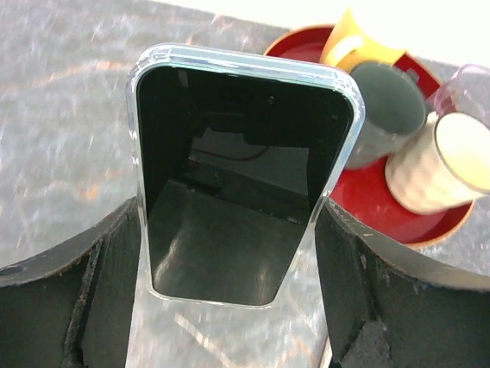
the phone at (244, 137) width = 7 cm
